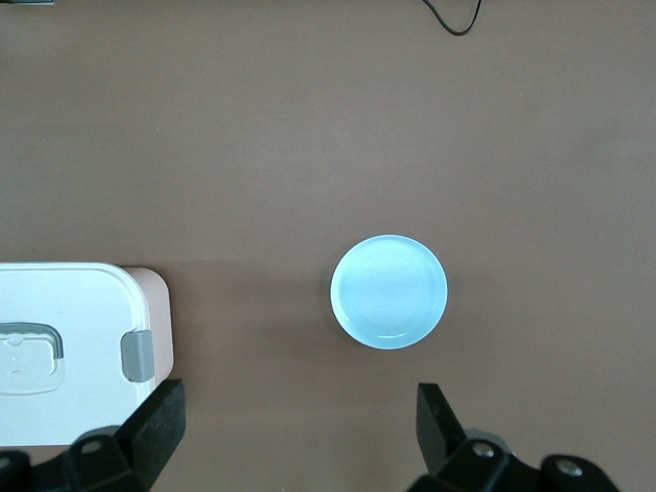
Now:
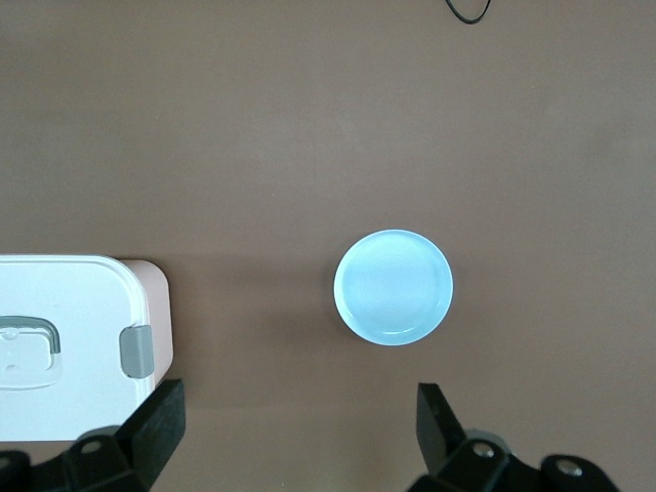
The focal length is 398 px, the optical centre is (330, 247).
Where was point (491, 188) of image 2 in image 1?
[483, 193]
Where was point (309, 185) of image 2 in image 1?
[305, 192]
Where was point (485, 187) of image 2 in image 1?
[477, 192]
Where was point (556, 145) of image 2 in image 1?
[545, 150]
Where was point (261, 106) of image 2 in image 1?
[258, 116]
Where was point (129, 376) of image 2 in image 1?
[130, 380]
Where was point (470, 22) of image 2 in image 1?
[459, 33]
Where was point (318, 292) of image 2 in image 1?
[315, 297]
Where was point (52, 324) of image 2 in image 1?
[56, 330]
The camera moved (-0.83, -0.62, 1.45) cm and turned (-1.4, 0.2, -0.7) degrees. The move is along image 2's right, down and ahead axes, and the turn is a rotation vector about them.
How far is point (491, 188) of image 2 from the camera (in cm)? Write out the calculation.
Match in image 1: (483, 193)
Lens distortion: small
Corrected for the turn = (483, 193) rotated by (1.4, -0.2, 0.7) degrees = (483, 185)
Disparity in x = 483 - 491 = -8 px, too small to triangulate
Estimated depth ~ 61.5 cm
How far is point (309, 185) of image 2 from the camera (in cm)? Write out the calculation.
Match in image 1: (305, 192)
Lens distortion: small
Corrected for the turn = (305, 192) rotated by (1.4, -0.2, 0.7) degrees = (304, 182)
Disparity in x = 304 - 309 = -5 px, too small to triangulate
Estimated depth ~ 61.8 cm
